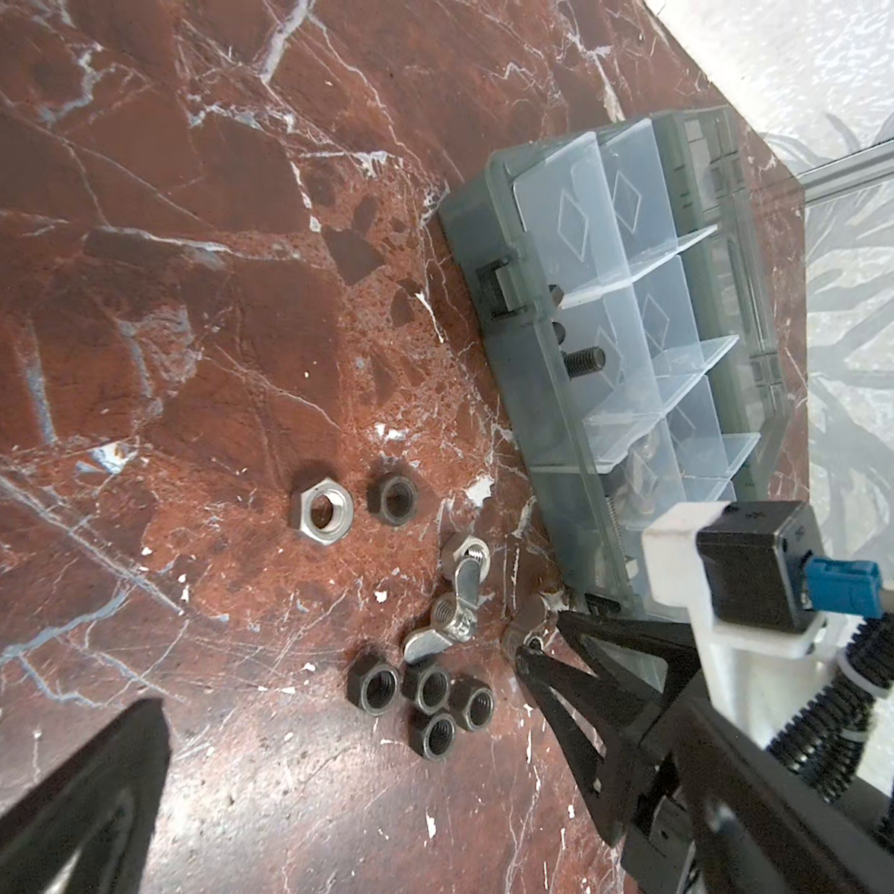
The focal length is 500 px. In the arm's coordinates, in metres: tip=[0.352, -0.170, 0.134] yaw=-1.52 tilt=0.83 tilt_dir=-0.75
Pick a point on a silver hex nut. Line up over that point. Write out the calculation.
Silver hex nut: at (322, 515)
Where the gripper would land: (218, 610)
Error right in the image ≈ 0.043 m
Error up in the image ≈ 0.033 m
Image right, in the arm's axes = (cos(yaw), sin(yaw)) = (cos(-1.52), sin(-1.52)) = (0.051, -0.999)
Image up, in the arm's axes = (-sin(yaw), cos(yaw)) = (0.999, 0.051)
Move = error right * image right + error up * image up = 0.043 * (0.051, -0.999) + 0.033 * (0.999, 0.051) = (0.035, -0.041) m
Goal = tip + move = (0.352, -0.170) + (0.035, -0.041) = (0.387, -0.211) m
Distance to move = sqrt(0.035^2 + (-0.041)^2) = 0.054 m
Lined up before moving (within 0.02 m)? 0.054 >= 0.02, so no
